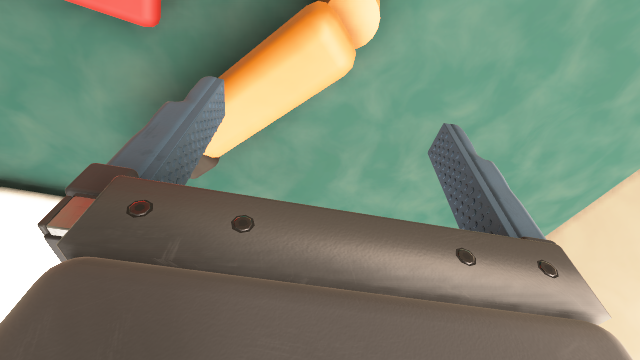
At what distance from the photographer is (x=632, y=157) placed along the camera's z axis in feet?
1.130

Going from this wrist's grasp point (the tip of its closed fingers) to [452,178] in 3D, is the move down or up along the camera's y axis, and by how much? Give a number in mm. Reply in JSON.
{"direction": "down", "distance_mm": 31}

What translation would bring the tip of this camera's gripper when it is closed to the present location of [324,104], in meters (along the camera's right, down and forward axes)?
(-0.003, -0.037, 0.114)

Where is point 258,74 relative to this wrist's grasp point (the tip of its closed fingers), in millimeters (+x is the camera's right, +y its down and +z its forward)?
(-47, -36, 35)

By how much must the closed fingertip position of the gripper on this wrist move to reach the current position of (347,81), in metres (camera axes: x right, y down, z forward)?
(0.017, -0.054, 0.101)

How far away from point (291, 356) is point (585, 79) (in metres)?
0.360

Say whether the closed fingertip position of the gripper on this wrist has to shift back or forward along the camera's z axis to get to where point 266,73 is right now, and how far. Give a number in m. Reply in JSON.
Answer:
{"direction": "forward", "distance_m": 0.033}

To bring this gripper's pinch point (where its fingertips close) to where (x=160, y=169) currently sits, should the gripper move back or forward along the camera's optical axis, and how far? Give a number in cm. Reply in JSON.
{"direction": "back", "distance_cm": 6.3}

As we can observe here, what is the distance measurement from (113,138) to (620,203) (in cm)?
216.8

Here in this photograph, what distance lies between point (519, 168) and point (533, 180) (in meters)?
0.036

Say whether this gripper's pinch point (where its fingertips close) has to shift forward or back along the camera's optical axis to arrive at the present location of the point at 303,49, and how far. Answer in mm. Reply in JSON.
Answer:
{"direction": "forward", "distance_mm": 23}

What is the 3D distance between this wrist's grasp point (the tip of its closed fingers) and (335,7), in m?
0.079

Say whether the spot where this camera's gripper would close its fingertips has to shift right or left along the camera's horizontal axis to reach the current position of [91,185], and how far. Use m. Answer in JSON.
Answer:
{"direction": "left", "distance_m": 0.064}

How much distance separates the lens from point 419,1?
214 millimetres

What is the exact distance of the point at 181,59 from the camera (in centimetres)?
22.7

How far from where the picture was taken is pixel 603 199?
5.183 ft

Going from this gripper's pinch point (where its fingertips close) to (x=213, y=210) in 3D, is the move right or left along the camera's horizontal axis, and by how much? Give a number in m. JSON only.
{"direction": "left", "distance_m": 0.030}

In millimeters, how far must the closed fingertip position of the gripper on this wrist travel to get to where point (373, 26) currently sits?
80

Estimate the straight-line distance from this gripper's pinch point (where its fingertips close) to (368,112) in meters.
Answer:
0.133

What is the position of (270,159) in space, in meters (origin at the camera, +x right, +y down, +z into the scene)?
(-0.052, -0.021, 0.300)
